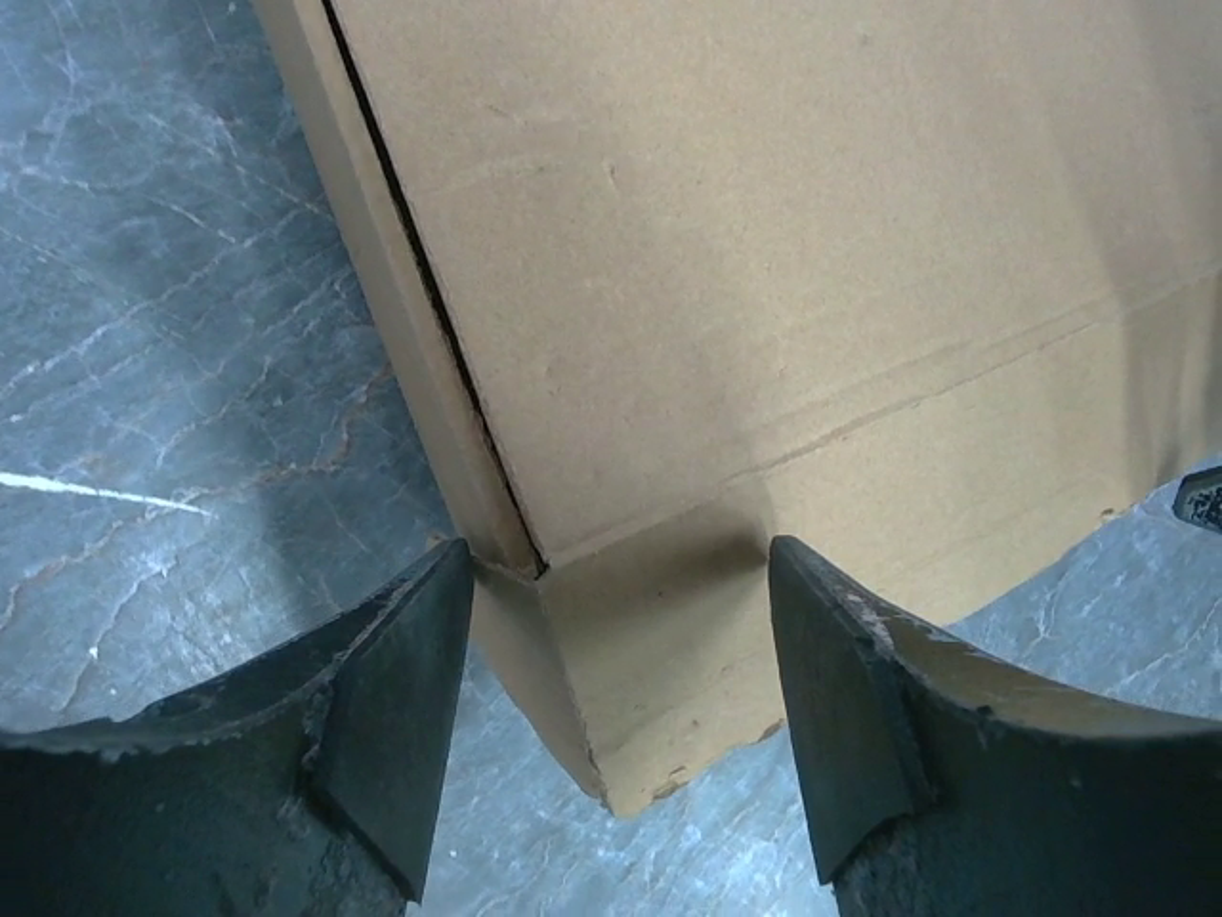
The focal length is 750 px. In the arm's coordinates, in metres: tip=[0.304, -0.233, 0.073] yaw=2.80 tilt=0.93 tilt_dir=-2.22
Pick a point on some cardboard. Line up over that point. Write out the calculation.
Cardboard: pixel (846, 276)
Where the gripper would land: (610, 553)
Offset right in the picture ~ 0.047 m
Offset up in the picture ~ 0.056 m
Picture right, in the arm's axes = (cos(yaw), sin(yaw)) = (cos(2.80), sin(2.80)) = (-0.942, 0.335)
Picture up, in the arm's axes = (-sin(yaw), cos(yaw)) = (-0.335, -0.942)
Move = offset right * picture right + offset up * picture up = 0.047 * (-0.942, 0.335) + 0.056 * (-0.335, -0.942) = (-0.063, -0.037) m
Target = tip + move = (0.304, -0.233) + (-0.063, -0.037) = (0.241, -0.270) m
Length of the move = sqrt((-0.063)**2 + (-0.037)**2) = 0.073 m
Already lined up (within 0.02 m)? 0.073 >= 0.02, so no
